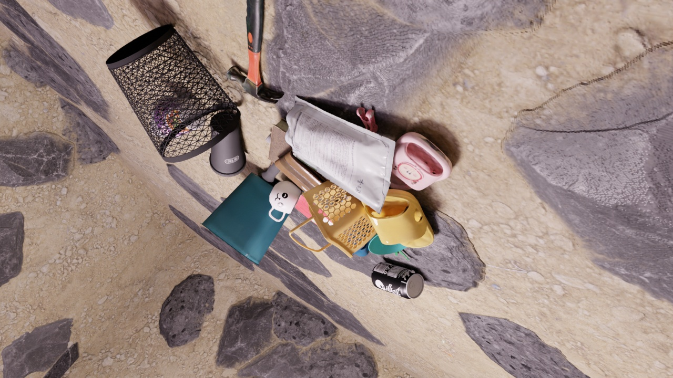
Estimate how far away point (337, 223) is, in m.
0.984
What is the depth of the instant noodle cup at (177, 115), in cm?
135.0
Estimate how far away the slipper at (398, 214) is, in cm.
99.0
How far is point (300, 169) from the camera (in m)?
1.090
